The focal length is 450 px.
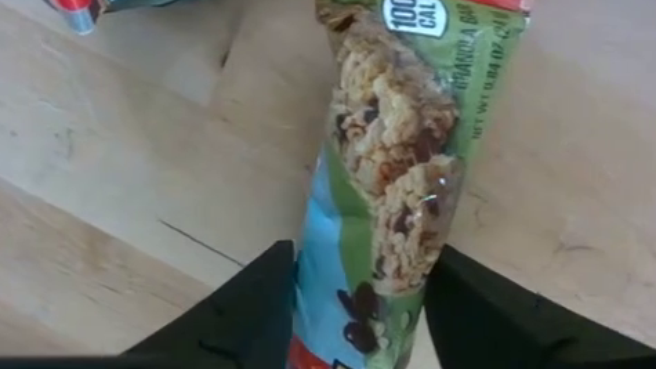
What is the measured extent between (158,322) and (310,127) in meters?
0.07

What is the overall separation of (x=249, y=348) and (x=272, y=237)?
1.78 inches

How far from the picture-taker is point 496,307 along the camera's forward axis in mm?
73

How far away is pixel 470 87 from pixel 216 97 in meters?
0.05

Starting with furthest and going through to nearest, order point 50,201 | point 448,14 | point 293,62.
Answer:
point 50,201 → point 293,62 → point 448,14

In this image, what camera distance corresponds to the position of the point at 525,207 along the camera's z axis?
94mm

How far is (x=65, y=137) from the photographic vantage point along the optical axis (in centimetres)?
10.6

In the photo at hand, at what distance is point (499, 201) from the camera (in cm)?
9.4

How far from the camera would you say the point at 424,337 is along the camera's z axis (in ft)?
0.36

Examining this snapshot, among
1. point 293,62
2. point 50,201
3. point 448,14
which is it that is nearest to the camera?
point 448,14

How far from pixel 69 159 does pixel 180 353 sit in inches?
2.86

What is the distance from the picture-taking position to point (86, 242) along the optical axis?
116mm

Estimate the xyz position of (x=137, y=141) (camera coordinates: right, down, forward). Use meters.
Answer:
(-0.044, -0.010, 0.103)

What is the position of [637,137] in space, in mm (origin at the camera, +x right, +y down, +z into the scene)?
(59, -9, 85)

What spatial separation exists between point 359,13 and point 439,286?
0.182 ft

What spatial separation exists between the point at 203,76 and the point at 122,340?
0.08m

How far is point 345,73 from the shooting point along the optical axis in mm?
73

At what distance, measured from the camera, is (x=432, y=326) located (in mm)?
97

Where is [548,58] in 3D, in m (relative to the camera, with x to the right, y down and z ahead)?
(0.041, -0.023, 0.083)

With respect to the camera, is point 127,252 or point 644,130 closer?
point 644,130

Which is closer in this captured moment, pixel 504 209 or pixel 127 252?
pixel 504 209

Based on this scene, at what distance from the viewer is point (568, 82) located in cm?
8.4

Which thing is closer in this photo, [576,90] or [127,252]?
[576,90]
